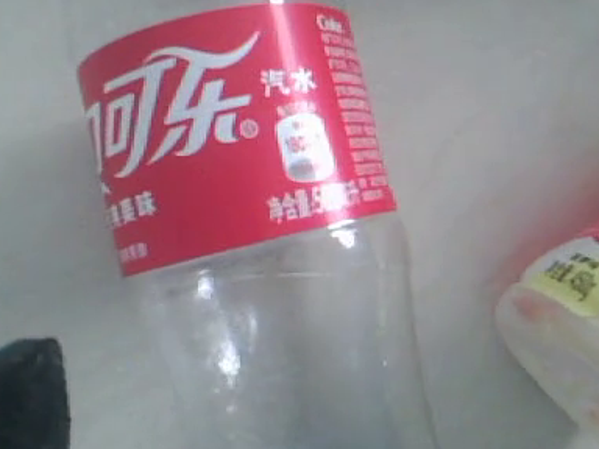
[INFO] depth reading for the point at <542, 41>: 21.8 cm
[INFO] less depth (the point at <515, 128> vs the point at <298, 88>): the point at <298, 88>
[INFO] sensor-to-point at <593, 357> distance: 15.9 cm
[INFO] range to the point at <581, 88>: 21.8 cm
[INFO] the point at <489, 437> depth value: 21.1 cm
